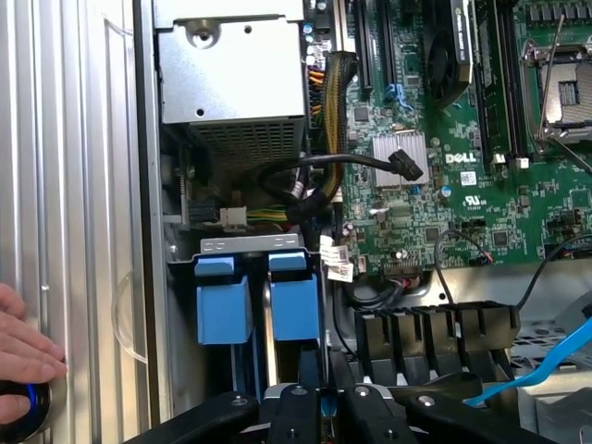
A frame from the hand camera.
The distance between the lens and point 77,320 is 31.9 centimetres.
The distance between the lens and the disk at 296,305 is 16.3 centimetres.
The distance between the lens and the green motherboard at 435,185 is 30.6 centimetres.
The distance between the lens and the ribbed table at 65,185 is 32.7 centimetres.
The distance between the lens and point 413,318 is 22.8 centimetres.
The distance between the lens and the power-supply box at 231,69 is 16.0 centimetres.
